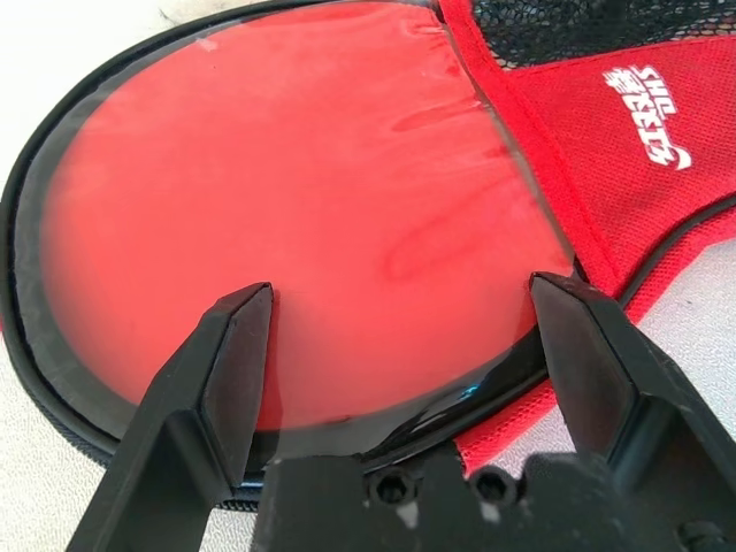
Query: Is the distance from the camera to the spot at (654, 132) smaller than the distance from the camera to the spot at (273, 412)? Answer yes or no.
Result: No.
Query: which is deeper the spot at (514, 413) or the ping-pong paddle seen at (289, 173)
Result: The ping-pong paddle seen at (289, 173).
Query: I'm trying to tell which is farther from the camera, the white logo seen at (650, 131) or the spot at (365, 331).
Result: The white logo seen at (650, 131).
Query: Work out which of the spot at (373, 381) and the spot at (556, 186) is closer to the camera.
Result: The spot at (373, 381).
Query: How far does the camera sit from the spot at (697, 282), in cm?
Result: 14.8 centimetres.
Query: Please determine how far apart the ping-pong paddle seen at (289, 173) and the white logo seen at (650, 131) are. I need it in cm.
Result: 12.3 centimetres.
